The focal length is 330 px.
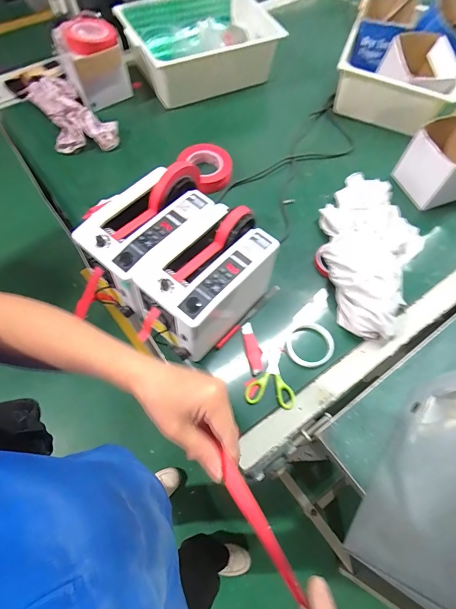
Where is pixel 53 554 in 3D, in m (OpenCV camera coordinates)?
(-0.114, 0.164, 0.200)

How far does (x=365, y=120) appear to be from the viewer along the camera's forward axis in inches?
37.45

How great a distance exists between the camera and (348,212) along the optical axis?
754 millimetres

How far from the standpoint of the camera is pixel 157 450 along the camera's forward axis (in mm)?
1205

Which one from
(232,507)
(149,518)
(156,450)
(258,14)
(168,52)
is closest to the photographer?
(149,518)

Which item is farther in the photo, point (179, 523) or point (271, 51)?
point (179, 523)

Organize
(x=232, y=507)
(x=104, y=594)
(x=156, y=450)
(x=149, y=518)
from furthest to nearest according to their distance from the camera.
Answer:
(x=156, y=450) > (x=232, y=507) > (x=149, y=518) > (x=104, y=594)

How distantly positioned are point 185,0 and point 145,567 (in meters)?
1.324

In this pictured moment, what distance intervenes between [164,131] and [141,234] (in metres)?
0.513

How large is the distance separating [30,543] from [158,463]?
42.56 inches

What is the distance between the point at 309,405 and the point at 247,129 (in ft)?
2.479

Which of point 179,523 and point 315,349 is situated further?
point 179,523

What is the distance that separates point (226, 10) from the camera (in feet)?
3.655

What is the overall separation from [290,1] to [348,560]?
5.966 feet

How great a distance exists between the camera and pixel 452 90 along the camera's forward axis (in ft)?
2.798

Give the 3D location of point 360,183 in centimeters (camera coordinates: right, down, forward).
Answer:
(31.0, -27.7, 81.6)

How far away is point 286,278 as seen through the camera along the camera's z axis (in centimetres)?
69.6

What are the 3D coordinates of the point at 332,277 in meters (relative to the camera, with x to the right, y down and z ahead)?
(0.205, -0.049, 0.665)

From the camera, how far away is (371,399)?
583 mm

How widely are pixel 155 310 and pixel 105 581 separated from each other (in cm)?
35.9

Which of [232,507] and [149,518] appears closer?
[149,518]

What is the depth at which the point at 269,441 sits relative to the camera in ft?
1.731

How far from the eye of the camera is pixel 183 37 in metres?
0.974
